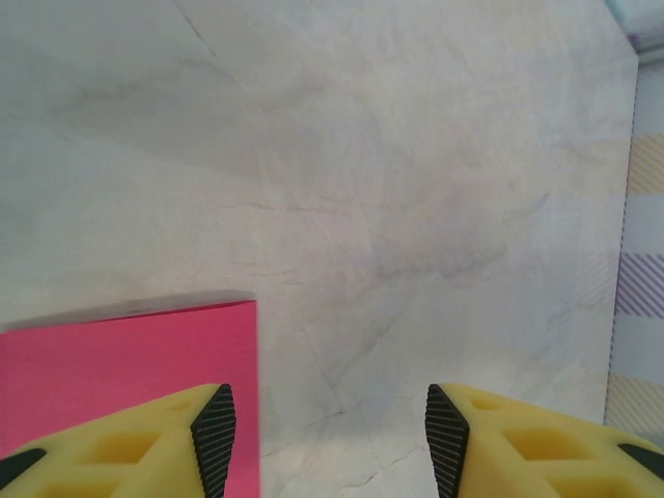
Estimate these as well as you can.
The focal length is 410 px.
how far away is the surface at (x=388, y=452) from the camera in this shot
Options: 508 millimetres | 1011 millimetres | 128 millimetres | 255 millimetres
255 millimetres
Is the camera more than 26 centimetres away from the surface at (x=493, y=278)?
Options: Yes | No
Yes
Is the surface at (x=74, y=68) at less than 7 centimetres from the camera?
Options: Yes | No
No
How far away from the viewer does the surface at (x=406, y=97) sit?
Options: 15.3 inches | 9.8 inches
9.8 inches
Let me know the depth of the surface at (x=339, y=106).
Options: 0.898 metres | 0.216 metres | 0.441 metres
0.216 metres
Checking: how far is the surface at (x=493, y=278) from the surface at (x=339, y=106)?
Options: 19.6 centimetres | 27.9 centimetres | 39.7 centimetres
19.6 centimetres
